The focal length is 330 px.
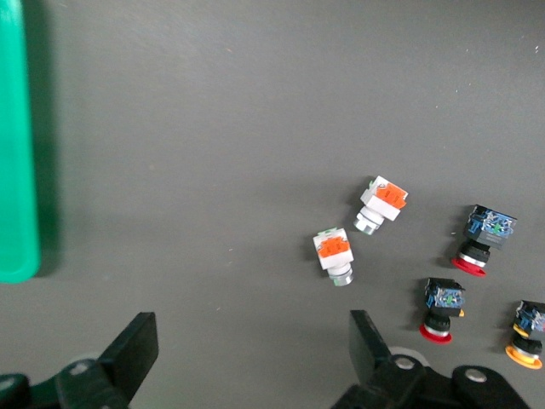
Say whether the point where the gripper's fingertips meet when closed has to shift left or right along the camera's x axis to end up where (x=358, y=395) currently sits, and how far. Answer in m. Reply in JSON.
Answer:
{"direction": "right", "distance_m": 0.032}

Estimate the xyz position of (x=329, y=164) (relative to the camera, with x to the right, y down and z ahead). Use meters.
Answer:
(0.061, -0.050, 0.372)

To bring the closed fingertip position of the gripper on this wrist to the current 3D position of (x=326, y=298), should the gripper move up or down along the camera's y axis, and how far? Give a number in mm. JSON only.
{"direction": "down", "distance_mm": 54}

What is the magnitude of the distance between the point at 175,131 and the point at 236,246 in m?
0.150

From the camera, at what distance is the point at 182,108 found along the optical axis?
353 mm

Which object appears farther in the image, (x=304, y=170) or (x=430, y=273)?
(x=430, y=273)

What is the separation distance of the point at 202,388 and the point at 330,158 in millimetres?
372

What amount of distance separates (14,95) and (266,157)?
0.257 metres

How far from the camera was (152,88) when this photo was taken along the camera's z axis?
0.347 meters

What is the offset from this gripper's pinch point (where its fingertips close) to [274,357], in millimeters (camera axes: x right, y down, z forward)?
(10, 144, 290)

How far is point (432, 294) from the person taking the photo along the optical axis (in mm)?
405

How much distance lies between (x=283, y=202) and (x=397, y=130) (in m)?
0.149

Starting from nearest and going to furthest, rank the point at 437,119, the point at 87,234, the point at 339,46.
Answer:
the point at 339,46, the point at 437,119, the point at 87,234

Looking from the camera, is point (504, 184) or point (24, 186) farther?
point (504, 184)

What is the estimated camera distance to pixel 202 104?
352mm

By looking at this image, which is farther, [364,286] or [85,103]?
[364,286]

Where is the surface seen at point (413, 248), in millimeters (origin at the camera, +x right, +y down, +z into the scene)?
(170, 49, 403)

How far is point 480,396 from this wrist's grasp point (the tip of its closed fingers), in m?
0.101

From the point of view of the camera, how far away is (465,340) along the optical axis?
445 mm

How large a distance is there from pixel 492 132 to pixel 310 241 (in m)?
0.236

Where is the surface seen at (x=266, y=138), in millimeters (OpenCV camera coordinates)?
(-10, -77, 363)

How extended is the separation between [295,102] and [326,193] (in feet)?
0.352

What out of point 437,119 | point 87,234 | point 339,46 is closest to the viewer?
point 339,46

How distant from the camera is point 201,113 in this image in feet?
1.164

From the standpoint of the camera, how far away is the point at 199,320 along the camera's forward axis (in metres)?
0.436

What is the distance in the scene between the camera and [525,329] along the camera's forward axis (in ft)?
1.359

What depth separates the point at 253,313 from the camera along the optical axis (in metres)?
0.432
